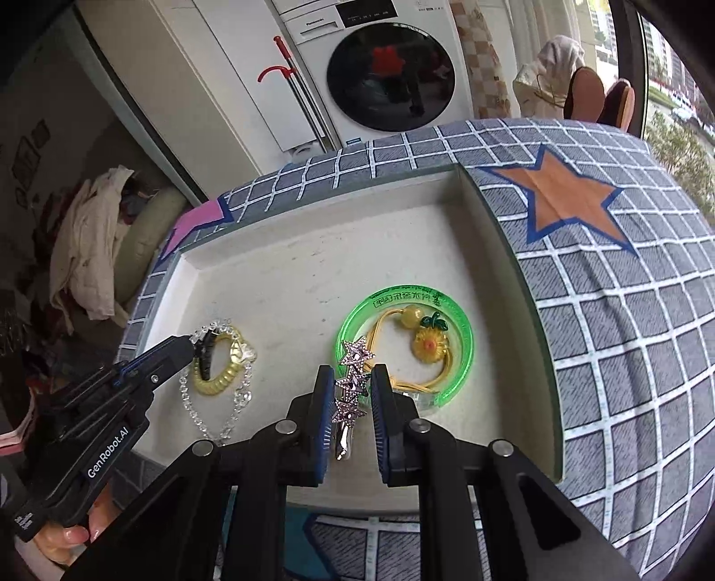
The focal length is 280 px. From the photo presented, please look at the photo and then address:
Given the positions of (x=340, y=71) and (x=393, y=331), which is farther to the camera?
(x=340, y=71)

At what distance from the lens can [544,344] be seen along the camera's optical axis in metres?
0.098

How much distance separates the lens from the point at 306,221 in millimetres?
230

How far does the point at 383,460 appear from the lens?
6.9cm

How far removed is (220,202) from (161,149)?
75.1cm

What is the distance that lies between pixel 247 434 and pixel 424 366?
11.9 cm

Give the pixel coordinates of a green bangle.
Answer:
[402, 340]

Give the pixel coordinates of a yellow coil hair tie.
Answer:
(219, 380)

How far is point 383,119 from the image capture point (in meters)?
0.936

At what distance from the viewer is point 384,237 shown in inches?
8.12

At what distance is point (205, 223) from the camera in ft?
1.154

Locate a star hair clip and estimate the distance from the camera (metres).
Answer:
(353, 385), 0.135 metres

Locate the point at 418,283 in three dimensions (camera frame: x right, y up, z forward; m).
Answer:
(0.044, 0.015, 0.175)

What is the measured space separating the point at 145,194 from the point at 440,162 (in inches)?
46.59

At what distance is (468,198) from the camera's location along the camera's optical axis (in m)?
0.178

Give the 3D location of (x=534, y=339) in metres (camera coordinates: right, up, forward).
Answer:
(0.085, -0.016, 0.106)

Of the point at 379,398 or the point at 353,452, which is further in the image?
the point at 353,452

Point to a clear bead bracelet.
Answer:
(232,402)

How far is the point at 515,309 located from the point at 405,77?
1.090 meters

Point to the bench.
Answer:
[625,322]

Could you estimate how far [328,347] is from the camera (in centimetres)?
17.1

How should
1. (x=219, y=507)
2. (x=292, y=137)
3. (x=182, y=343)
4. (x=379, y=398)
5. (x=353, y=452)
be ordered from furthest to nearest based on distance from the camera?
(x=292, y=137) > (x=182, y=343) > (x=353, y=452) > (x=379, y=398) > (x=219, y=507)
